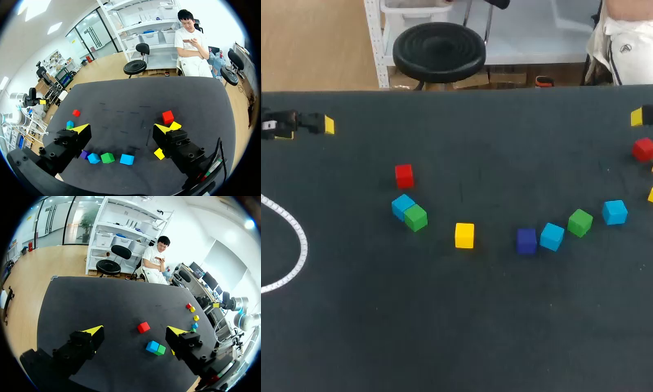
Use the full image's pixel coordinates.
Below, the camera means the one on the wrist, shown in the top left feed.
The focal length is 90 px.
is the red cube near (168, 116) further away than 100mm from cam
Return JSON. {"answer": true}
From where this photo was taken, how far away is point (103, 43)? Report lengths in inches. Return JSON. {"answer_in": 130.7}
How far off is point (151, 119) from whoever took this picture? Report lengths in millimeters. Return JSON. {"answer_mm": 280}
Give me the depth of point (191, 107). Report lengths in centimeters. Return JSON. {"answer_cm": 23.9}
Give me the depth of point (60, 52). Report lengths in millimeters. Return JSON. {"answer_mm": 3275}
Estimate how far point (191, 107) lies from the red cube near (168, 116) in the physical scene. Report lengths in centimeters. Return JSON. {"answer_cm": 11.2}
